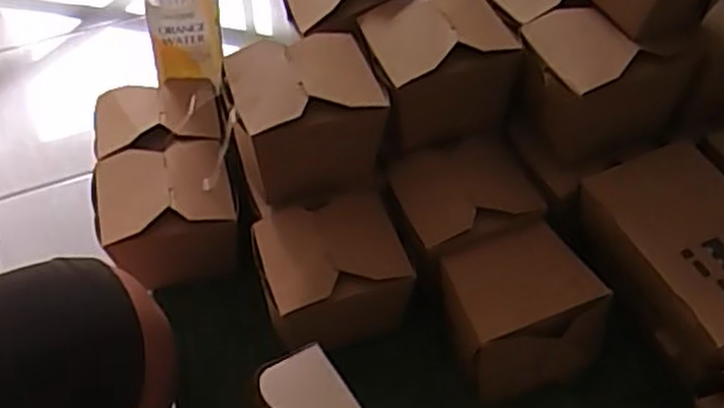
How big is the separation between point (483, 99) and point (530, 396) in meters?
0.221

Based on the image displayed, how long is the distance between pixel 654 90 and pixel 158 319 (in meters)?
0.375

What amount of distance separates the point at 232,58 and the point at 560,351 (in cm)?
30.3

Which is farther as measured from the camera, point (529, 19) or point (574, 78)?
point (529, 19)

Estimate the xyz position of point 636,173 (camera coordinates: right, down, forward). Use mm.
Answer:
(195, -22, 530)

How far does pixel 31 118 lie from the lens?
1615 millimetres

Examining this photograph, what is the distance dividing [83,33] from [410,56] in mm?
1360

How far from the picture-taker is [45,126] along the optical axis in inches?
65.19

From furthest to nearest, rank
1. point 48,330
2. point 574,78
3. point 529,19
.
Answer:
point 529,19 > point 574,78 > point 48,330

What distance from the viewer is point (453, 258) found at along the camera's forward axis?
53.7 cm

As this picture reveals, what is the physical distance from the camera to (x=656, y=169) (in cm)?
53.2

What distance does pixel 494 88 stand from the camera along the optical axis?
1.787 ft

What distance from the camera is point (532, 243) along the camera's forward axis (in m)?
0.529

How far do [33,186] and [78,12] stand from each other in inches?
25.88

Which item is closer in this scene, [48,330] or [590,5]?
[48,330]

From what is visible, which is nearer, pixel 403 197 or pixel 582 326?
pixel 582 326

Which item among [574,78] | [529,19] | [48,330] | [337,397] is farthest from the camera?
[529,19]

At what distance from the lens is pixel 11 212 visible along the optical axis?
1.283 meters

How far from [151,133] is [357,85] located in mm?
184

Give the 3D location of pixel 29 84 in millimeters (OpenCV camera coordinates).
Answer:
(-705, -253, 1581)

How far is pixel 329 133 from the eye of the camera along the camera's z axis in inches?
19.83

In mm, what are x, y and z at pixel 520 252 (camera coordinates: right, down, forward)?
(112, 35, 529)

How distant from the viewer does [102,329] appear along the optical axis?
45.4 cm
